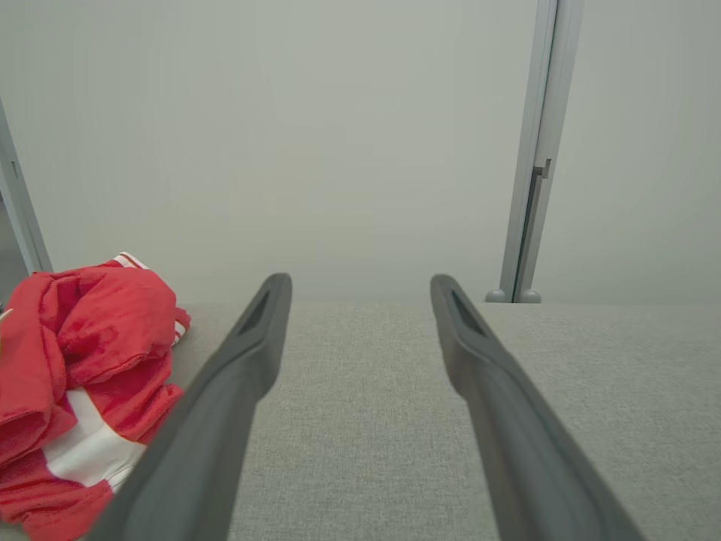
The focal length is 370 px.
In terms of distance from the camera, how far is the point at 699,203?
63.9 centimetres

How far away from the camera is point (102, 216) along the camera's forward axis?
76.2cm

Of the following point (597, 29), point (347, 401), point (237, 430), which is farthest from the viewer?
point (597, 29)

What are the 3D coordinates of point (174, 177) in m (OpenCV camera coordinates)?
(-0.359, -0.179, 0.714)

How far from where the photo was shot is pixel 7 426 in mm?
211

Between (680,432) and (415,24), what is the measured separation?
62.2 centimetres

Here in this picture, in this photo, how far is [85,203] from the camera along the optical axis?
0.75m

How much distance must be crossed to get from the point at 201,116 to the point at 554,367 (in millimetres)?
678

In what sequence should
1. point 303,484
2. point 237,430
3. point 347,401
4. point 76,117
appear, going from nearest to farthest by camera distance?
1. point 237,430
2. point 303,484
3. point 347,401
4. point 76,117

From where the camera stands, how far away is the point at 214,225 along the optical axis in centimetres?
74.8

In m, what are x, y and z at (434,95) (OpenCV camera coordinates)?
(0.126, -0.298, 0.614)

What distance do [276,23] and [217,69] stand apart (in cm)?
12.9

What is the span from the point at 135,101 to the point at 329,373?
641 mm

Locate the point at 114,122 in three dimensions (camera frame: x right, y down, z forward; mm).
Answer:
(-458, -275, 680)

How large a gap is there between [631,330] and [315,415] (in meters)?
0.34

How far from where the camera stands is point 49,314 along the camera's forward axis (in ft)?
0.92

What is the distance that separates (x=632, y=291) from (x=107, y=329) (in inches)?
34.18

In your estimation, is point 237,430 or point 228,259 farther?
point 228,259

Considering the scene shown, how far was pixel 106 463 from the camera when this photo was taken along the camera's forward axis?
0.767ft

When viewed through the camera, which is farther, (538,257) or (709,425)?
(538,257)

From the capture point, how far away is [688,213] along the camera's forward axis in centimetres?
64.9

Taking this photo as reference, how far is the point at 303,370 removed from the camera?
1.110ft

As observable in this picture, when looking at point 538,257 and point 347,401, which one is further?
point 538,257
